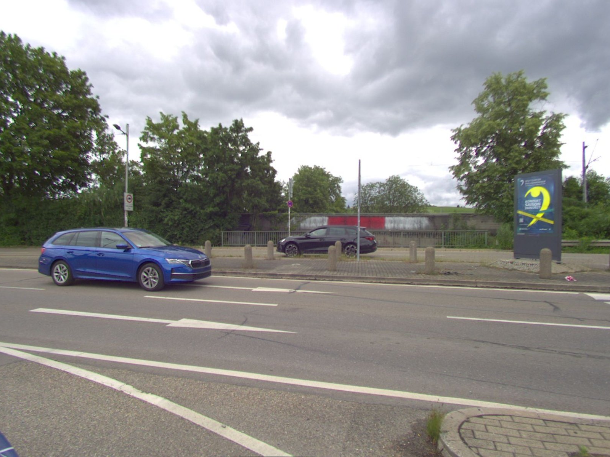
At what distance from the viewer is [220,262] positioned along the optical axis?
14310 mm

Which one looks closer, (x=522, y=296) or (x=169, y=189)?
(x=522, y=296)

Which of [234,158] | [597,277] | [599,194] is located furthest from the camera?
[599,194]

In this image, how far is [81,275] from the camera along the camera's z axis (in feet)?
29.2

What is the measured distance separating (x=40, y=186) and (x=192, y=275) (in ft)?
84.1

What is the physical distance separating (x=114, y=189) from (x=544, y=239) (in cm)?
2736

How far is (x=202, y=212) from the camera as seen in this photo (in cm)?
2512

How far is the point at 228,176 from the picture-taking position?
2517cm

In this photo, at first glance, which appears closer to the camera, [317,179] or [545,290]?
[545,290]

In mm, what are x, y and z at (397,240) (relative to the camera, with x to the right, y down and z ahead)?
(3903, 484, 16567)

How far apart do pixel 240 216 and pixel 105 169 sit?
11225 millimetres

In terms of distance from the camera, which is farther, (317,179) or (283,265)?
(317,179)

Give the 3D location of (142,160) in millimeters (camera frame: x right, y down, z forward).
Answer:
(-11521, -4639, 26030)

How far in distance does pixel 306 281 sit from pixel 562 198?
7.85 metres

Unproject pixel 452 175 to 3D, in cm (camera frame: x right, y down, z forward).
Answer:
(911, -322, 2441)

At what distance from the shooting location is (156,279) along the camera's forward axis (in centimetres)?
831

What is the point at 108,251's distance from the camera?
342 inches

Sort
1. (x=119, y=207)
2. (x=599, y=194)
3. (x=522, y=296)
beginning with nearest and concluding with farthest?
(x=522, y=296) → (x=119, y=207) → (x=599, y=194)

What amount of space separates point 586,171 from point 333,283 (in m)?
36.7

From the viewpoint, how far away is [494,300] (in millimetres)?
7837

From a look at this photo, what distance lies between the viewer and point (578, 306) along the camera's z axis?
7.20 meters

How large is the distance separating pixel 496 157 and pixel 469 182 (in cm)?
208

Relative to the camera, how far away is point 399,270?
38.1 ft
